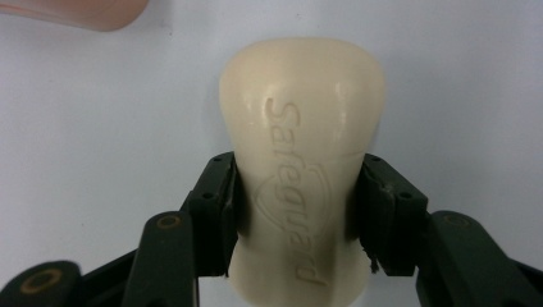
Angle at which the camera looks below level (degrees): 79
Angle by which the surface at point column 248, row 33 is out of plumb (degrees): 90
